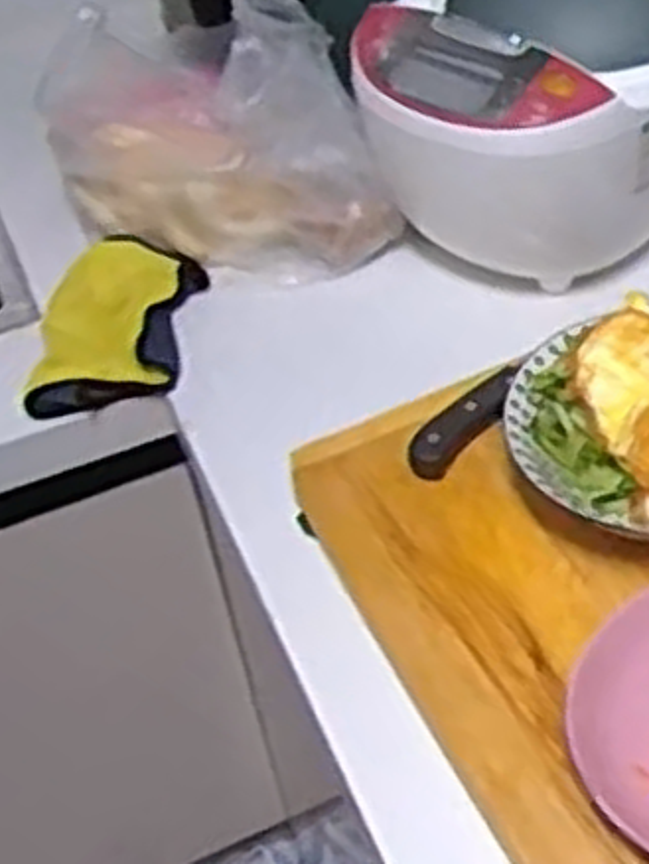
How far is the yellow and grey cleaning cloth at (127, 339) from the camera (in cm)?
108.6
